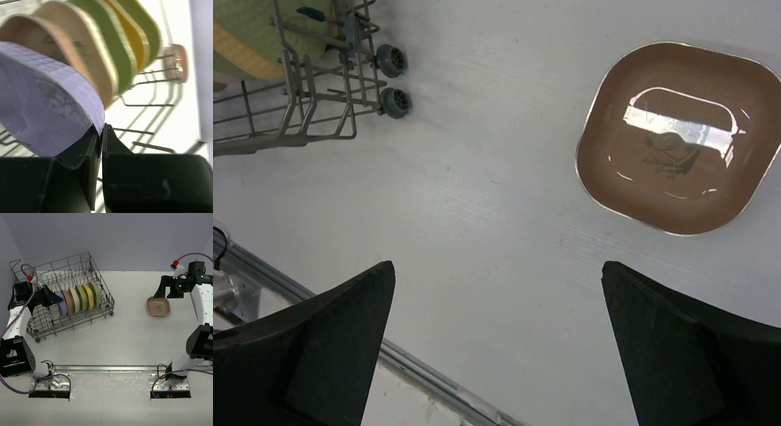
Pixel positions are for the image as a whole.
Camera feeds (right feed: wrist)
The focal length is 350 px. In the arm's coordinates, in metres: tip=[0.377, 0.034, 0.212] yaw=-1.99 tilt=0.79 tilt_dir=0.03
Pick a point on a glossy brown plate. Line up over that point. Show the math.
Glossy brown plate: pixel (679, 151)
Where the gripper would land: (588, 206)
Error right in the picture ≈ 0.080 m
Error up in the picture ≈ 0.054 m
Picture right, in the arm's axes = (cos(yaw), sin(yaw)) = (cos(-1.99), sin(-1.99)) = (-0.407, -0.913)
Picture up, in the arm's axes = (-sin(yaw), cos(yaw)) = (0.913, -0.407)
Move = error right * picture right + error up * picture up = 0.080 * (-0.407, -0.913) + 0.054 * (0.913, -0.407) = (0.017, -0.095) m
New position = tip + move = (0.377, 0.034) + (0.017, -0.095) = (0.394, -0.061) m
Distance to move = sqrt(0.017^2 + (-0.095)^2) = 0.097 m
Already lined up (within 0.02 m)? 0.097 >= 0.02, so no
